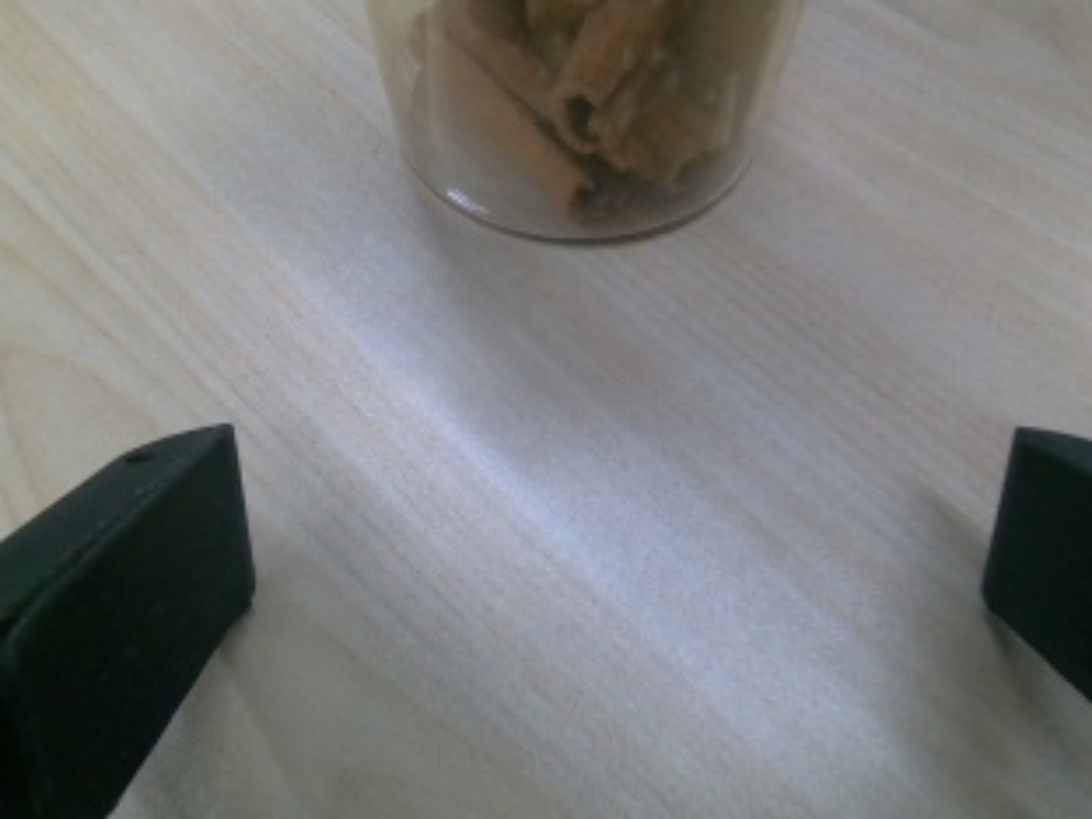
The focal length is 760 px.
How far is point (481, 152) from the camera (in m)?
0.110
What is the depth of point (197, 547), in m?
0.072
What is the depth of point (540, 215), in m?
0.116
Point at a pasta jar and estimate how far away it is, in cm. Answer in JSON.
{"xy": [579, 92], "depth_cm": 9.9}
